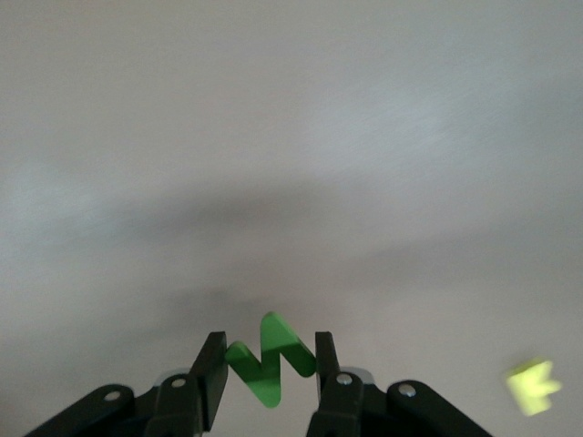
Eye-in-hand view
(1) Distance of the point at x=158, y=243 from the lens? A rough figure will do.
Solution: 25 cm
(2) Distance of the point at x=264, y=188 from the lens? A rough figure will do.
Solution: 24 cm
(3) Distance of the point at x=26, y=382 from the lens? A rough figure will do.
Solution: 28 cm
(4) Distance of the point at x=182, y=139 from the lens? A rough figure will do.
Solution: 24 cm
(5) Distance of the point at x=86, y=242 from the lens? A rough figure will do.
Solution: 26 cm
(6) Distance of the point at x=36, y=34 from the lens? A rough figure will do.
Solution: 24 cm
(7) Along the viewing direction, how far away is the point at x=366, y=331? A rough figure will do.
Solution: 25 cm
